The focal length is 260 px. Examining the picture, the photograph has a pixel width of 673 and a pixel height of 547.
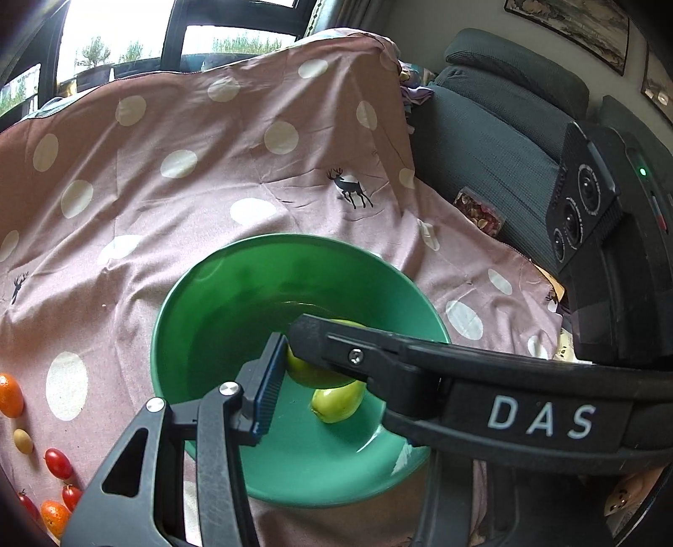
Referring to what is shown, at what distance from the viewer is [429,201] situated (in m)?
0.55

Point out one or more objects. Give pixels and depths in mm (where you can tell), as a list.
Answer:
- orange fruit [9,395]
- larger green fruit [313,372]: 106 mm
- red tomato [30,507]

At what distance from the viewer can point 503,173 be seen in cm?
50.8

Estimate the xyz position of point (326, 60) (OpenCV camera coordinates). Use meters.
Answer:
(-0.024, -0.479, 0.427)

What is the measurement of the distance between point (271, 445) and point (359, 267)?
0.558 feet

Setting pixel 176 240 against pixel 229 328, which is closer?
pixel 229 328

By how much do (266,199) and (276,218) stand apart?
0.215 ft

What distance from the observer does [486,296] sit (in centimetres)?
39.5

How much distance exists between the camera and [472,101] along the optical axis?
1.947 feet

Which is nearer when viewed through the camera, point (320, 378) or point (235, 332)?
point (320, 378)

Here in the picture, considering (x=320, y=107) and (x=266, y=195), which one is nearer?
(x=266, y=195)

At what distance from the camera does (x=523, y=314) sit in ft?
1.29

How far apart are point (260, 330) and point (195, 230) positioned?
17.6 cm

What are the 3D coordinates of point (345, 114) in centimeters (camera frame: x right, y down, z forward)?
(1.5, -32.6, 45.2)

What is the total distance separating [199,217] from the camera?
318 mm

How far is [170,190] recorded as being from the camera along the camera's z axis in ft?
1.09

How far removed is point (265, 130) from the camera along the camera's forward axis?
42.7cm

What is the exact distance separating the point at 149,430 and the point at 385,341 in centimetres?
8.0
